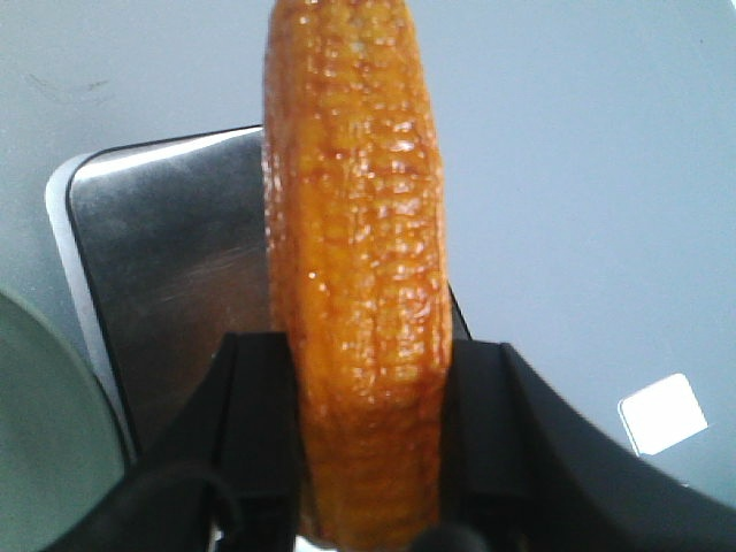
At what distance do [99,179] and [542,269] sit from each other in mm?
228

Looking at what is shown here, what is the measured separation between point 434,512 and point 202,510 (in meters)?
0.047

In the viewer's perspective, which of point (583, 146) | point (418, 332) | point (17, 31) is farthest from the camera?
point (583, 146)

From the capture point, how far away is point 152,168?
0.214m

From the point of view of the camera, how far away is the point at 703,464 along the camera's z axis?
0.316 m

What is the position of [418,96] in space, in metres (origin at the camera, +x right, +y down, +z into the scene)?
(0.009, -0.030, 0.109)

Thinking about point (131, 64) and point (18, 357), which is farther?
point (131, 64)

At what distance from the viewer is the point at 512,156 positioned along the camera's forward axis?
33.7 cm

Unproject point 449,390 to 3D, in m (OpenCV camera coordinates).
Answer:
(0.015, 0.025, 0.103)

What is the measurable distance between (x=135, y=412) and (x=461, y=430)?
0.440ft

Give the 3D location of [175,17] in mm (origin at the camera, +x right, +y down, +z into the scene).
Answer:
(-96, -116, 283)

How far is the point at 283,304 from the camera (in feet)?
0.353

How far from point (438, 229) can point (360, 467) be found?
0.149 ft

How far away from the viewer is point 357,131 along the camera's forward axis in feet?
0.333

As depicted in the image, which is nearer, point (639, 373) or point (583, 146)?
point (639, 373)

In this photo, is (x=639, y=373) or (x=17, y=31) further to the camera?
(x=639, y=373)

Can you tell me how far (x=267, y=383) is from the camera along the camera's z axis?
97 mm

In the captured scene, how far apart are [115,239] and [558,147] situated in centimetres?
26.5

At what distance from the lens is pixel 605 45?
1.329 ft

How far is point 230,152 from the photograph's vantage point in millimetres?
229

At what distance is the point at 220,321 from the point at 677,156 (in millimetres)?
340

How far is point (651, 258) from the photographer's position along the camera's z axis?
35.3 cm

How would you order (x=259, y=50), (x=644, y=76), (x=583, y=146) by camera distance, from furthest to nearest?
(x=644, y=76) > (x=583, y=146) > (x=259, y=50)
